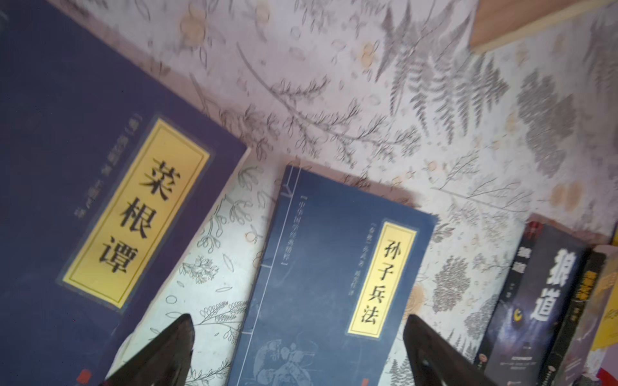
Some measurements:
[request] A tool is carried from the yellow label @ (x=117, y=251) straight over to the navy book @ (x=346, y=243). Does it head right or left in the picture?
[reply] right
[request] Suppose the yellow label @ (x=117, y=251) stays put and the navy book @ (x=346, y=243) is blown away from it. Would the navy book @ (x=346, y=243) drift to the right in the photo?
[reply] yes
